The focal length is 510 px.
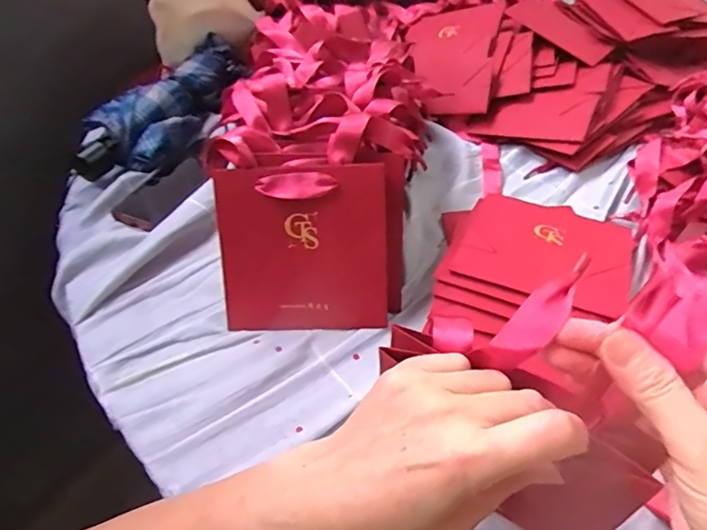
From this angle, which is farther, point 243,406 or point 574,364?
point 243,406

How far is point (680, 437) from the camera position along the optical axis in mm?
187

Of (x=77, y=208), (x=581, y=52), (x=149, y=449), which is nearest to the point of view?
(x=149, y=449)

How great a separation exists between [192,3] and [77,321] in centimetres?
46.9

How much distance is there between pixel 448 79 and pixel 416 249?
0.260 meters

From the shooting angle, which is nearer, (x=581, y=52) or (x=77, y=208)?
(x=77, y=208)

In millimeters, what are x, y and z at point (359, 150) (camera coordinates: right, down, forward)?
(5, -93, 420)

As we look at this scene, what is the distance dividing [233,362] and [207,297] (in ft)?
0.261

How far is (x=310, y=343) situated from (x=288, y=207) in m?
0.117

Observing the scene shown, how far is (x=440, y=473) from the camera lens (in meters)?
0.202

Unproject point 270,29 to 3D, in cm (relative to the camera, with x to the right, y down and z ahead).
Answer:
(-10.2, -29.0, 63.0)

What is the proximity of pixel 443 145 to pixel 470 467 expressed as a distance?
1.611ft

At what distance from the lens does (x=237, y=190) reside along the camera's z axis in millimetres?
415

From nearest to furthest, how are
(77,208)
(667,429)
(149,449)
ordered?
1. (667,429)
2. (149,449)
3. (77,208)

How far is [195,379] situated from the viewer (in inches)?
16.48

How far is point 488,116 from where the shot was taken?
0.640 metres

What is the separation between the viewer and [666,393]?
0.199 m

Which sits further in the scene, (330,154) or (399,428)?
(330,154)

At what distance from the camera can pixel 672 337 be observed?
0.214m

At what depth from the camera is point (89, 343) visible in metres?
0.442

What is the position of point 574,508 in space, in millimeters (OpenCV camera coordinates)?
(141, 155, 327)

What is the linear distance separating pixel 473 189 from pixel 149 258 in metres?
0.349

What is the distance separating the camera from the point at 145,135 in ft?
1.993
